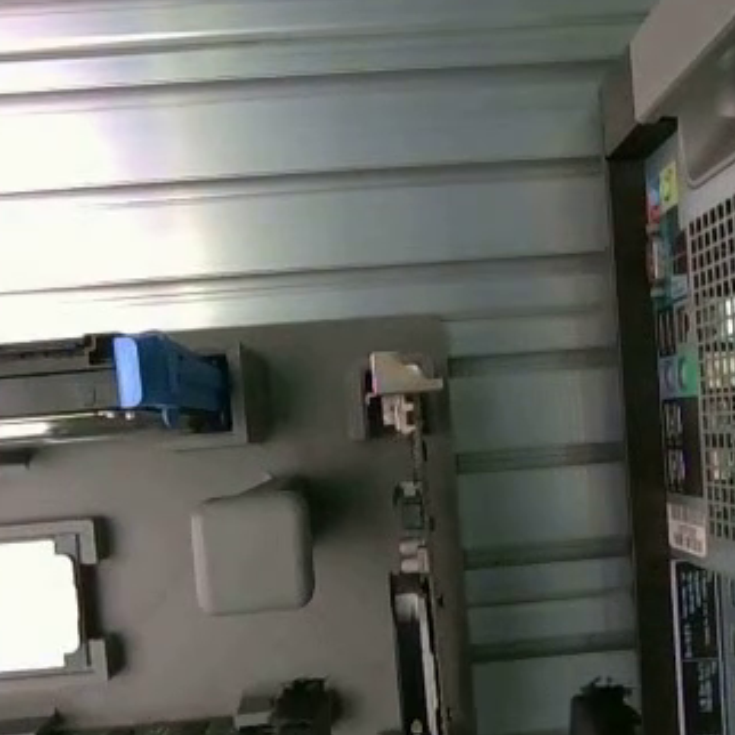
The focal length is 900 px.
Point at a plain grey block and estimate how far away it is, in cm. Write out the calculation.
Position in the image: (249, 535)
Edge pixels: (247, 492), (257, 611)
Apparent size = sqrt((257 - 247)**2 + (611 - 492)**2) = 119 px
Real size ~ 3.0 cm
Depth = focal length * real size / apparent size = 900 * 3.0 / 119 = 22.7 cm
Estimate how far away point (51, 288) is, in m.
0.365
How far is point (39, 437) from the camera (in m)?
0.218
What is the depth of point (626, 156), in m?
0.352
